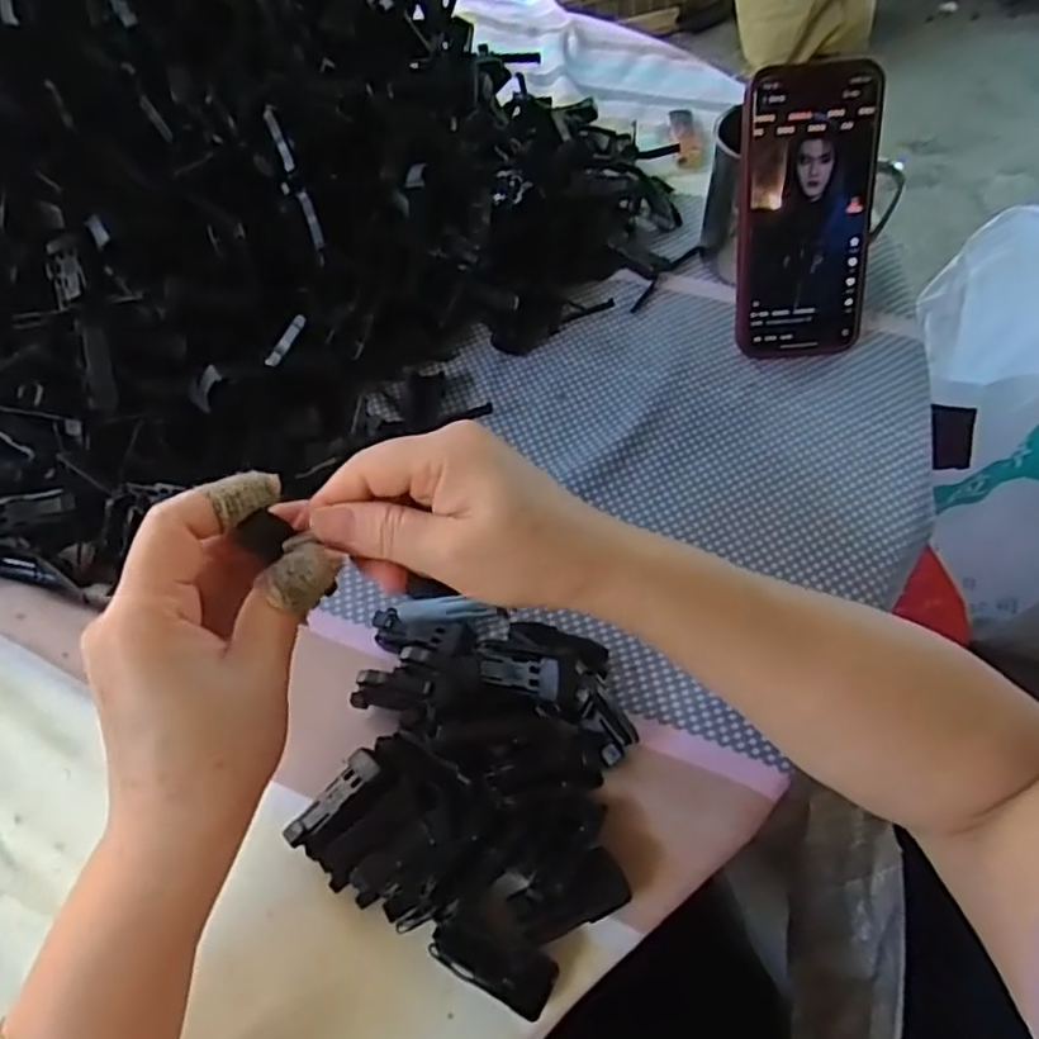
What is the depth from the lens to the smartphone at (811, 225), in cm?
45.0
